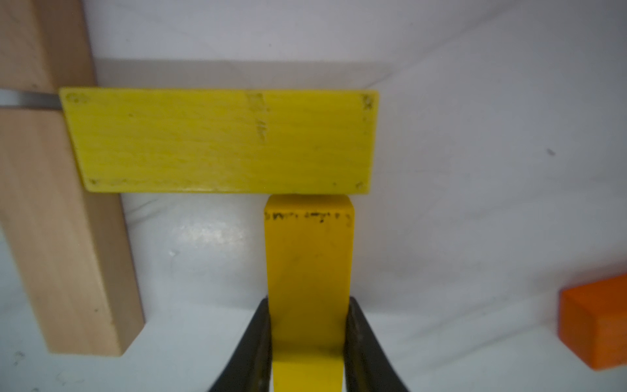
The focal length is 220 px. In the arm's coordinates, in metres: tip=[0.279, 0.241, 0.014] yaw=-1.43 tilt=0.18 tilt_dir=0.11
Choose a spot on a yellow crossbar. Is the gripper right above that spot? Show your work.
Yellow crossbar: pixel (221, 138)
Spot straight below the gripper: (307, 312)
Error right in the picture ≈ -0.025 m
Error up in the picture ≈ 0.070 m
Picture right, in the arm's axes = (cos(yaw), sin(yaw)) = (cos(-1.43), sin(-1.43)) = (0.140, -0.990)
Picture up, in the arm's axes = (-sin(yaw), cos(yaw)) = (0.990, 0.140)
Move = error right * picture right + error up * picture up = -0.025 * (0.140, -0.990) + 0.070 * (0.990, 0.140) = (0.066, 0.035) m
Goal = tip + move = (0.279, 0.241) + (0.066, 0.035) = (0.345, 0.276) m
Distance to move = sqrt(0.066^2 + 0.035^2) = 0.075 m
Lined up (within 0.02 m)? 0.075 >= 0.02, so no
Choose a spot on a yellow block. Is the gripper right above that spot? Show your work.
Yellow block: pixel (308, 251)
Spot straight below the gripper: (307, 312)
Error right in the picture ≈ 0.000 m
Error up in the picture ≈ 0.037 m
Picture right, in the arm's axes = (cos(yaw), sin(yaw)) = (cos(-1.43), sin(-1.43)) = (0.140, -0.990)
Picture up, in the arm's axes = (-sin(yaw), cos(yaw)) = (0.990, 0.140)
Move = error right * picture right + error up * picture up = 0.000 * (0.140, -0.990) + 0.037 * (0.990, 0.140) = (0.037, 0.005) m
Goal = tip + move = (0.279, 0.241) + (0.037, 0.005) = (0.316, 0.246) m
Distance to move = sqrt(0.037^2 + 0.005^2) = 0.037 m
Lined up (within 0.02 m)? 0.037 >= 0.02, so no
